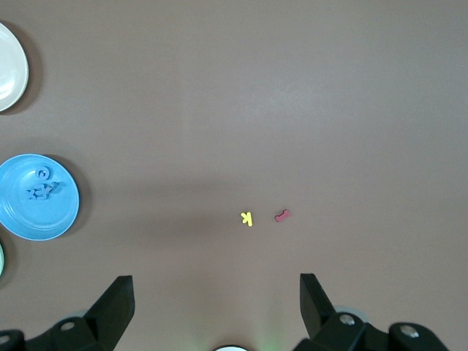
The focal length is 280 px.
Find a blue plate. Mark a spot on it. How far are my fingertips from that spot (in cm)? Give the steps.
Where the fingertips would meet: at (216, 279), depth ≈ 16.4 cm
Blue plate: at (39, 197), depth ≈ 63.7 cm
Forward = object depth − fingertip depth = 63.7 − 16.4 = 47.3 cm
Right of the fingertips ≈ -43.4 cm
Down from the fingertips ≈ -1.3 cm
Straight-line distance = √(forward² + right² + down²) = √(47.3² + (-43.4)² + (-1.3)²) = 64.2 cm
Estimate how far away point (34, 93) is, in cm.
61.7
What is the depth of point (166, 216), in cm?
65.7
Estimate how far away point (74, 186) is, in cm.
62.5
